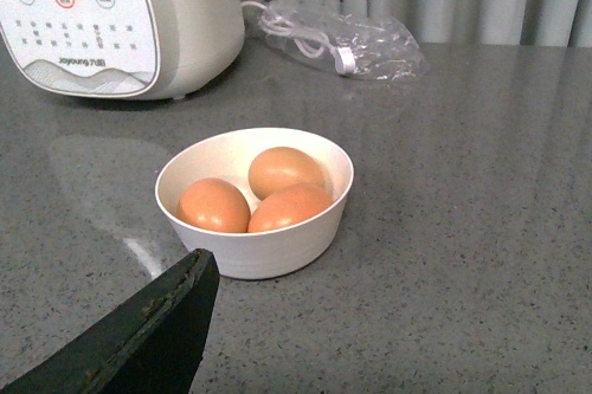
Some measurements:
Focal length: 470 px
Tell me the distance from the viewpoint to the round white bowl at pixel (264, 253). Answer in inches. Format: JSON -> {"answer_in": 10.0}
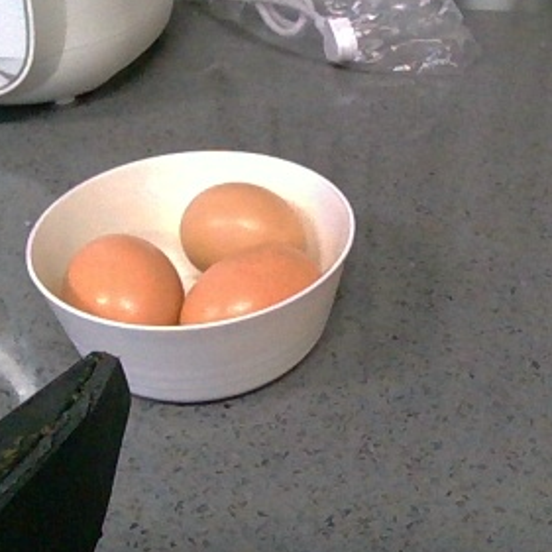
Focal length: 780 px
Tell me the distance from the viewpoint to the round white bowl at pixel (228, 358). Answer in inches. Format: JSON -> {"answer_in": 10.1}
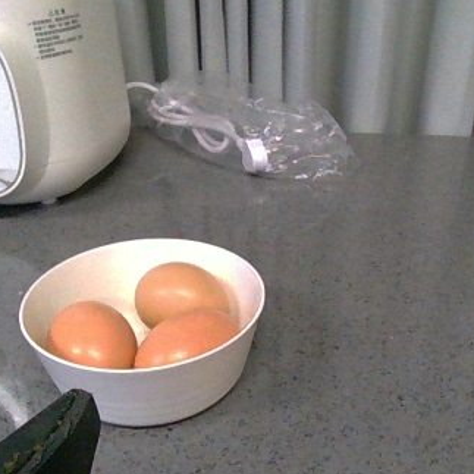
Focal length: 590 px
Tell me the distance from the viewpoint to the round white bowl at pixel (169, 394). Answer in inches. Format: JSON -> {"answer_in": 10.1}
